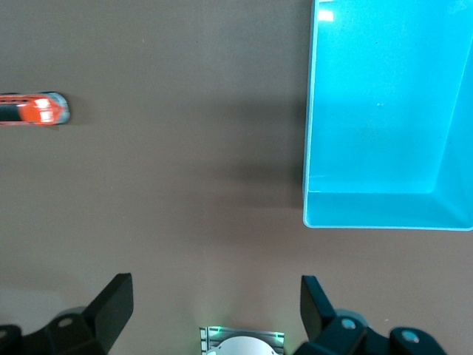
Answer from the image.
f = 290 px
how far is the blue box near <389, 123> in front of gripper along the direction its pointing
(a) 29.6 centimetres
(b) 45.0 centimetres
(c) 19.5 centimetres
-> a
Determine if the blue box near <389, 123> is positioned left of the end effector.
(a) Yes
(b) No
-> b
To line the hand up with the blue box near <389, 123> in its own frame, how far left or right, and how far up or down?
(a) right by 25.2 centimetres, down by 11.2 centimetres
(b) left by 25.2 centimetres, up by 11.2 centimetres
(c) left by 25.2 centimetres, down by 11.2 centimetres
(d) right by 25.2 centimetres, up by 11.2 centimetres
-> d
